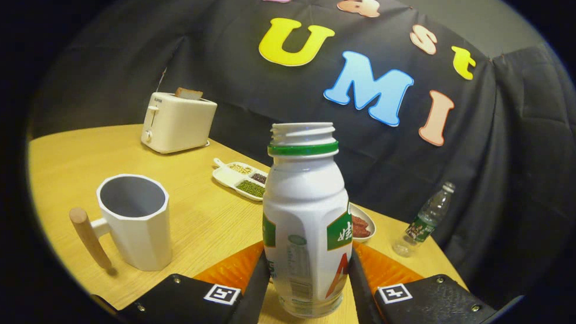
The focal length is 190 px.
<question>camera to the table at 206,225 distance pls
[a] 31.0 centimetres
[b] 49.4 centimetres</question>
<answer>a</answer>
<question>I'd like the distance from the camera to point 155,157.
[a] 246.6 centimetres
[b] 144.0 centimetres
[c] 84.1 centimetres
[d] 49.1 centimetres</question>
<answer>d</answer>
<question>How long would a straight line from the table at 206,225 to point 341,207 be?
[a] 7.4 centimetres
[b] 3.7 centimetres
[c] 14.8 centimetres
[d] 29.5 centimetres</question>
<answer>d</answer>
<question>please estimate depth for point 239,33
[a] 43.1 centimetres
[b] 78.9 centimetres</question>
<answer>b</answer>
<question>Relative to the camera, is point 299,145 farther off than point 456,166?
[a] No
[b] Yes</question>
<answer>a</answer>
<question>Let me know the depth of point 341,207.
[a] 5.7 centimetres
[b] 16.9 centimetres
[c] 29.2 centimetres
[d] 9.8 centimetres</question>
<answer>d</answer>
